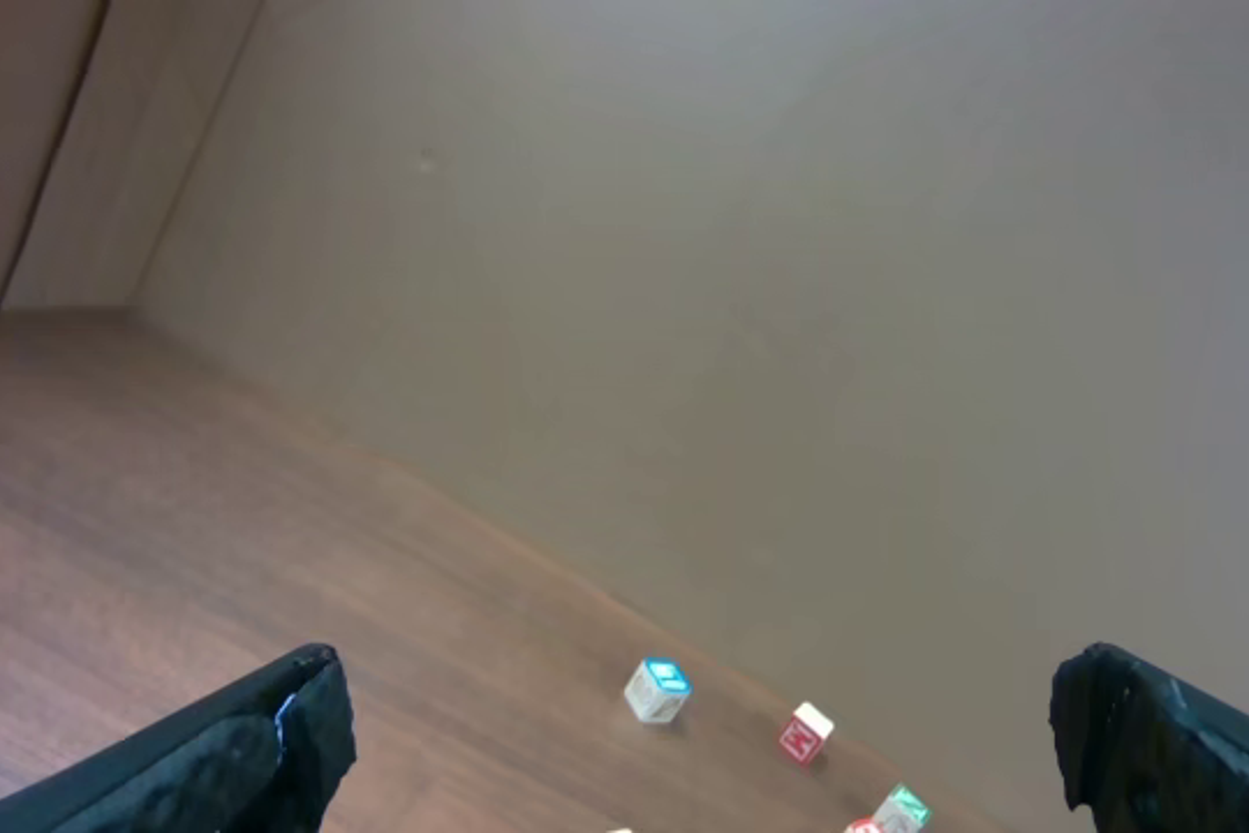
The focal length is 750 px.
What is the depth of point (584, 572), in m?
0.66
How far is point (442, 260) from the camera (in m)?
0.62
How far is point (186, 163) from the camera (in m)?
0.62
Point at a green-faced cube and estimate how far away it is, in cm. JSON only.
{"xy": [658, 690], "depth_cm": 51.5}
